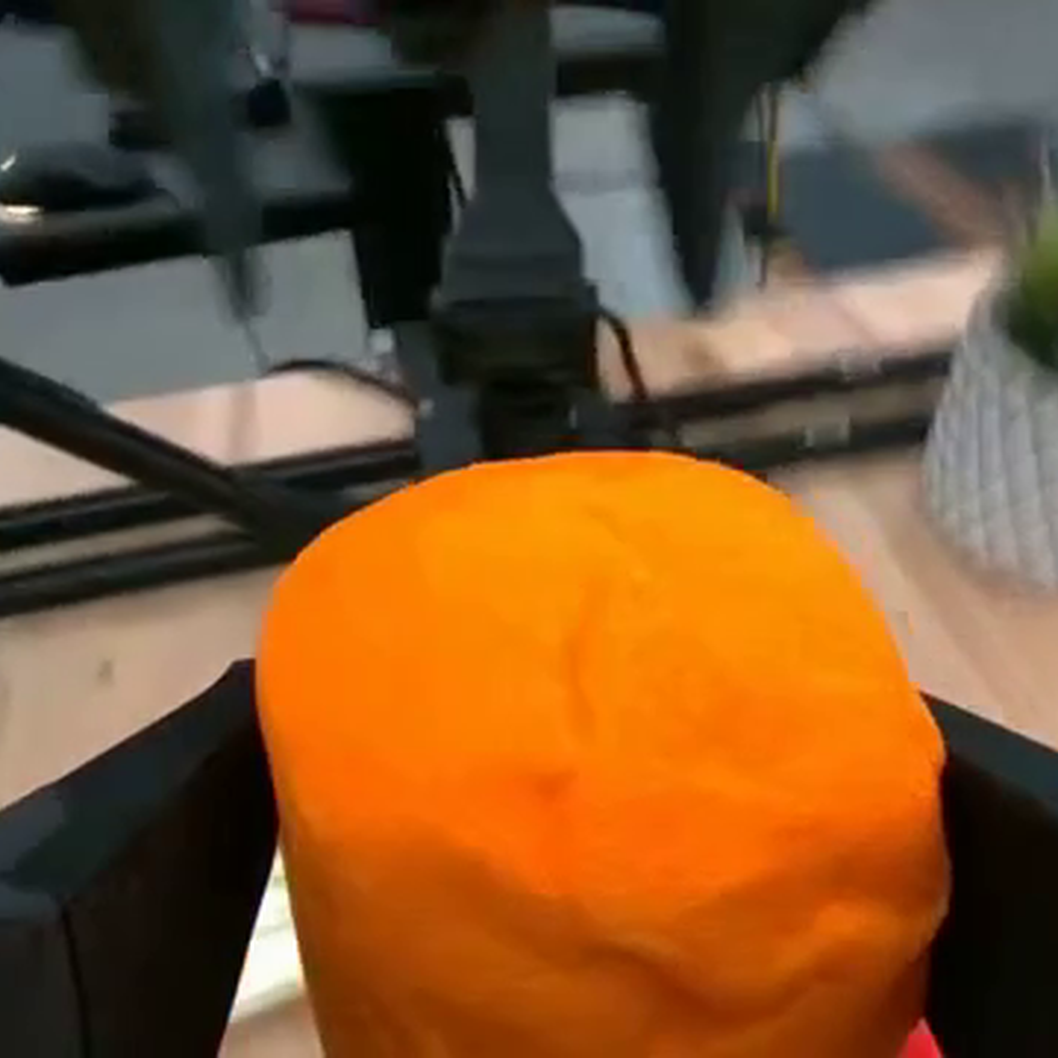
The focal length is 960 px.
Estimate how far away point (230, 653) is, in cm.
50.6
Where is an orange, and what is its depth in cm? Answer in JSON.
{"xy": [598, 730], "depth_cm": 7.2}
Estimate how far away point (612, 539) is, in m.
0.08
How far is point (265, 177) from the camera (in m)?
0.75
